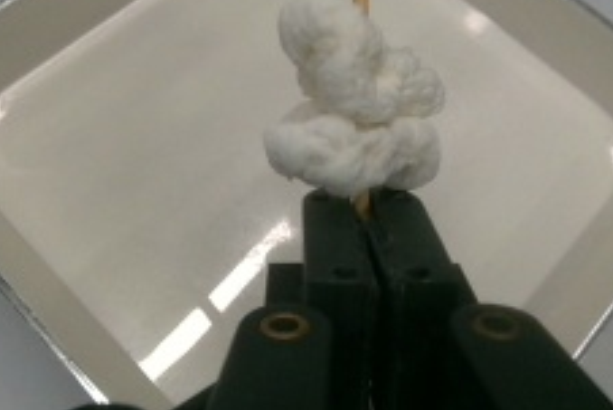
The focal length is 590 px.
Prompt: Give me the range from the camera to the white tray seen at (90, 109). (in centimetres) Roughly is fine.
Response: The camera is 15 cm from the white tray seen at (90, 109).

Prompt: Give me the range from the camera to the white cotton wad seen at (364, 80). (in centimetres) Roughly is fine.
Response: The camera is 9 cm from the white cotton wad seen at (364, 80).

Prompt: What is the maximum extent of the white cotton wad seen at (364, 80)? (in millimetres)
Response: My estimate is 28 mm.

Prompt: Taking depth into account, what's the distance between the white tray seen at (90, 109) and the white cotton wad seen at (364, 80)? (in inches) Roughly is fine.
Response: The distance is about 3 in.

